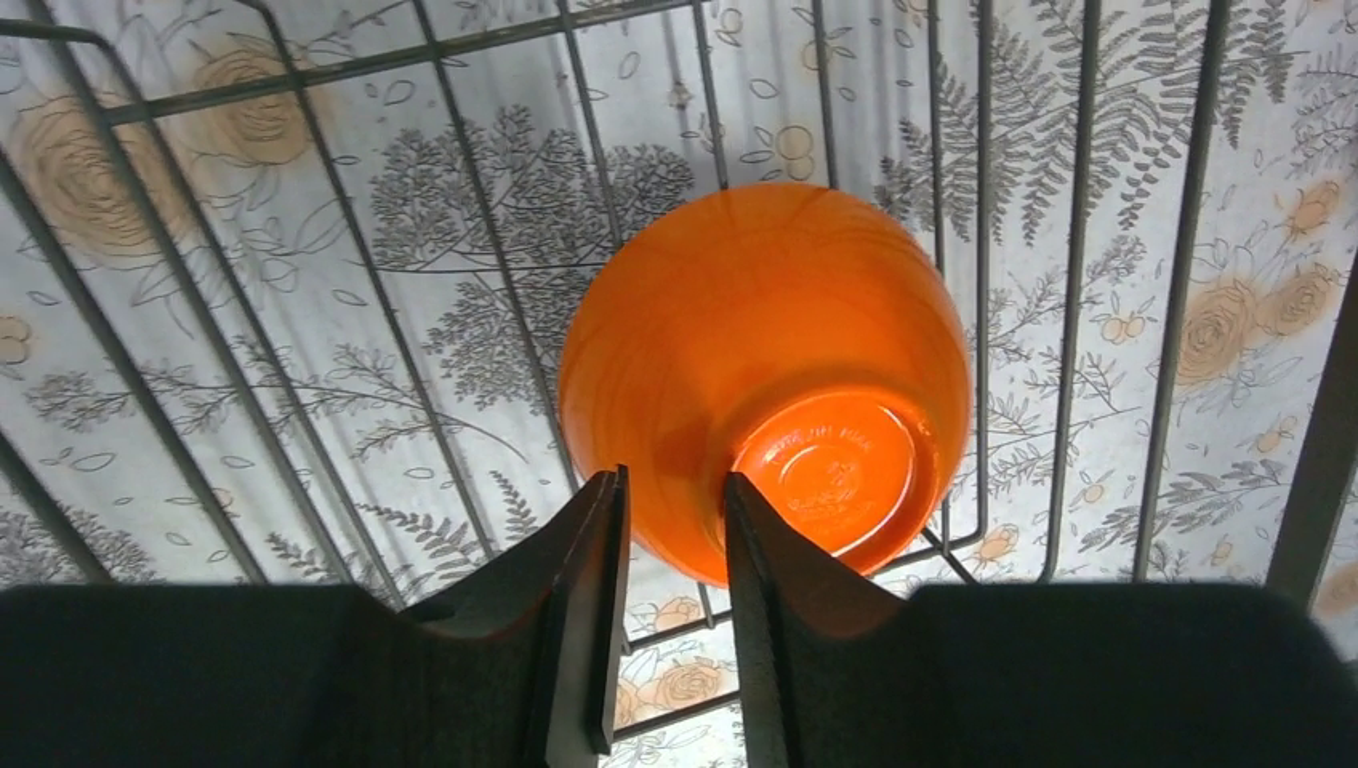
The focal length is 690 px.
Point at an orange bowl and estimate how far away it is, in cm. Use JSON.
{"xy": [771, 368], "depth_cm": 14.3}
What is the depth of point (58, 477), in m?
0.194
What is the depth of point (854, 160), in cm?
20.9
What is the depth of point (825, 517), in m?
0.159
